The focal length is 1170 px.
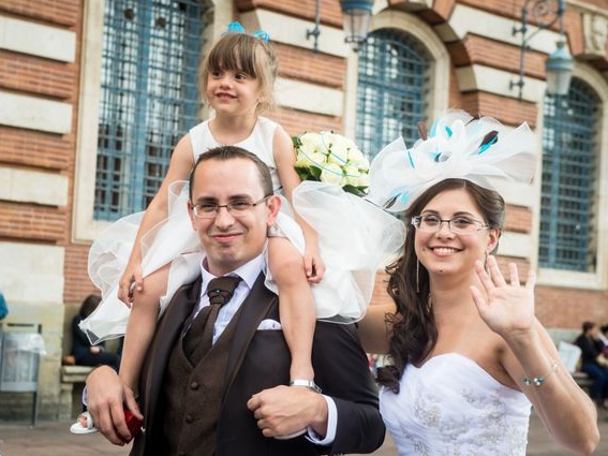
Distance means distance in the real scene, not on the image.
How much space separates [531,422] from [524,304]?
12.6m

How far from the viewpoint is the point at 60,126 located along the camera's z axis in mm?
12817

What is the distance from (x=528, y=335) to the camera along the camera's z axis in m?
3.35

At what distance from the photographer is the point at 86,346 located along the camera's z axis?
13.2 meters

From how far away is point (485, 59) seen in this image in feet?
57.5

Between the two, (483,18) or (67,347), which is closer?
(67,347)

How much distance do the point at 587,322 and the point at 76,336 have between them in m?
9.22

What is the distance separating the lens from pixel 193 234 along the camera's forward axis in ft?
13.2

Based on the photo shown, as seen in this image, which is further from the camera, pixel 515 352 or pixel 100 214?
pixel 100 214

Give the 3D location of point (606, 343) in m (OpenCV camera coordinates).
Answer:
(4.94, 1.89, 19.10)

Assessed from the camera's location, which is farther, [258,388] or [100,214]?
[100,214]

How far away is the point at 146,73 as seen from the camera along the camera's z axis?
1433 centimetres

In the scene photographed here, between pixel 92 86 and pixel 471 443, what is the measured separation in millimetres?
10446

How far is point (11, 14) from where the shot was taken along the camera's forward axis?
12.4m

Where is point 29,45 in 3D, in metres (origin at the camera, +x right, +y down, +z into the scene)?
(-2.94, -1.95, 12.52)

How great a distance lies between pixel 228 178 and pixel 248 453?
32.1 inches

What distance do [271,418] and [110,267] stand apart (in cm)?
142

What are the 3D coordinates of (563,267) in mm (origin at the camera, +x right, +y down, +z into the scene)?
(4358, 666, 19658)

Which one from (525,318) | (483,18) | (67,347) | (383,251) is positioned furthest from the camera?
(483,18)

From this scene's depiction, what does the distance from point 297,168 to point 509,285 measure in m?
1.22

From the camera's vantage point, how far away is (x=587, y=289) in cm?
1966

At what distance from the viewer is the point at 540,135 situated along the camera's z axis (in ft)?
62.4

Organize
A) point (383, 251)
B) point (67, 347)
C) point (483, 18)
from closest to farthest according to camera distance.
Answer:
point (383, 251) → point (67, 347) → point (483, 18)
